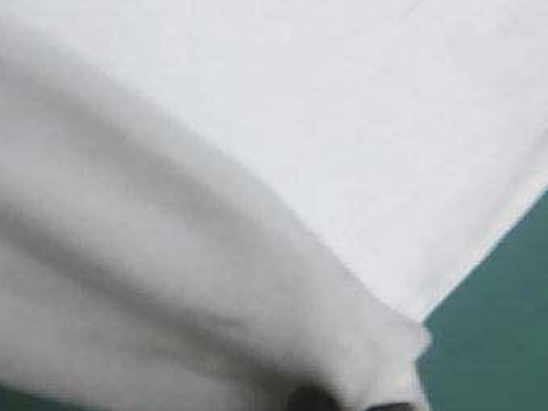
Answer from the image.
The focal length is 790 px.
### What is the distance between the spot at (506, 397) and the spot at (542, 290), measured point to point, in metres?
0.044

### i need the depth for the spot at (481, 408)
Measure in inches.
12.0

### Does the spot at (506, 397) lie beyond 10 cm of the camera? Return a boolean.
True

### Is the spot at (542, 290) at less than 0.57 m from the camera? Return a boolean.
True

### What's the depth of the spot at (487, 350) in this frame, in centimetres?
30.2

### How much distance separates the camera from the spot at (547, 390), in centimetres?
31.0

